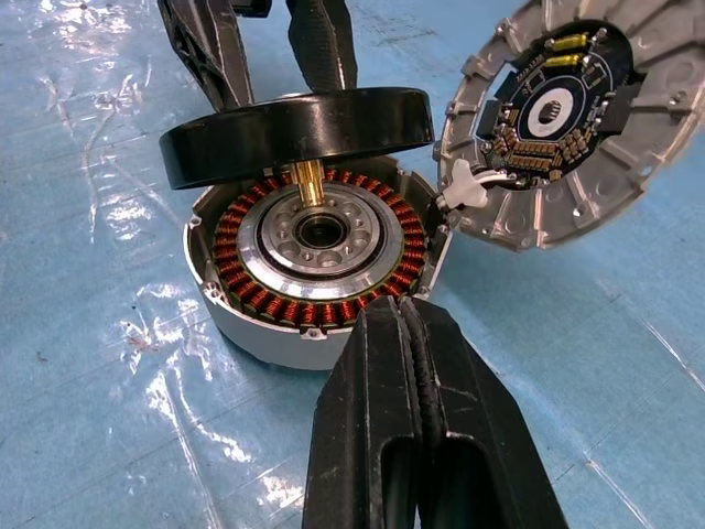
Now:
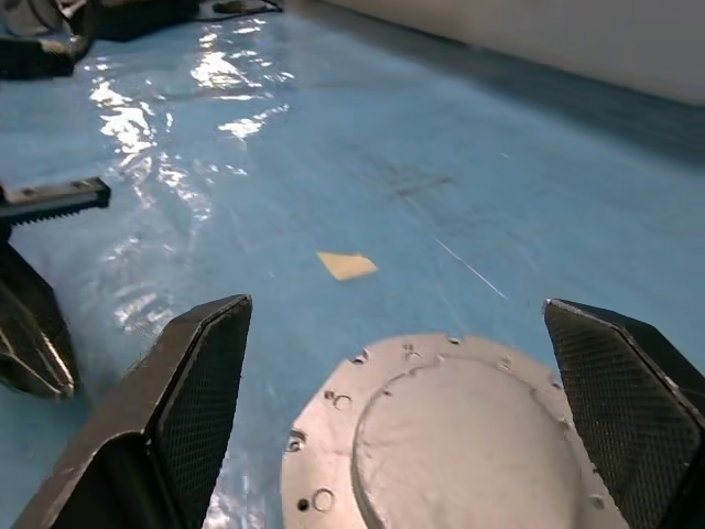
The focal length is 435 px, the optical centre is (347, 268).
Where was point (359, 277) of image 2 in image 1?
hidden
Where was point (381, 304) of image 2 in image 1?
hidden
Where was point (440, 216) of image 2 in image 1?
[422, 61]
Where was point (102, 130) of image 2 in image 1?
out of view
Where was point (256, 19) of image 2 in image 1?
out of view
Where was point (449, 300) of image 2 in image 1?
hidden
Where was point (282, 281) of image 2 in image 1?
hidden
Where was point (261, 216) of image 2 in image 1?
hidden
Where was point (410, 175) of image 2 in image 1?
[396, 25]
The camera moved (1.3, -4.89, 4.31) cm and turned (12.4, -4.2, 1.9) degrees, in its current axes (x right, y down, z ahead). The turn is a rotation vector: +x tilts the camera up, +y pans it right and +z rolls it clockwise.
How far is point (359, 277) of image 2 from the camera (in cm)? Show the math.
In image 1: hidden, so can't triangulate
Estimated depth ≈ 24.9 cm
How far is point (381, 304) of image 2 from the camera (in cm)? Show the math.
In image 1: hidden, so can't triangulate
Estimated depth ≈ 23.1 cm
